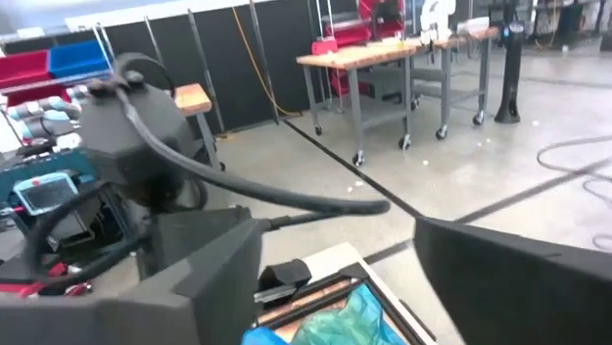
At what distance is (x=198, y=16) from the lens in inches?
164.36

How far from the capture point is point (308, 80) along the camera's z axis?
4024mm

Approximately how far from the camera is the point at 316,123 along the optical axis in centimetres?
430.0

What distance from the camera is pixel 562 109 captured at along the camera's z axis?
355.7cm

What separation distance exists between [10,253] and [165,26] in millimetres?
3049

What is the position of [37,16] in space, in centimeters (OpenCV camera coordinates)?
(-317.4, -184.7, 374.2)

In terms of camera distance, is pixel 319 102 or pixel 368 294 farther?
pixel 319 102

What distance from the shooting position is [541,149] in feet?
9.343

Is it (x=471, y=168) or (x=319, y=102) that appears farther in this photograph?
(x=319, y=102)

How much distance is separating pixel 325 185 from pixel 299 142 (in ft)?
4.070

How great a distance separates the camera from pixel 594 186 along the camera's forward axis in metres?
2.233

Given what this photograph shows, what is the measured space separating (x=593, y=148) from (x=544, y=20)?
15.527ft

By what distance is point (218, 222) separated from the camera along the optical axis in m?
0.192

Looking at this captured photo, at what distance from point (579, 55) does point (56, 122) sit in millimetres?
7509

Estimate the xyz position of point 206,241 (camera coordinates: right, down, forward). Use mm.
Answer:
(-59, 41, 185)

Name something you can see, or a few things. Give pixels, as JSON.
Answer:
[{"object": "blue scrap", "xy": [264, 339]}]

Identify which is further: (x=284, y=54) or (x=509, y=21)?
(x=284, y=54)

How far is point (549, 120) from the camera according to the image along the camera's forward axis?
3.364m
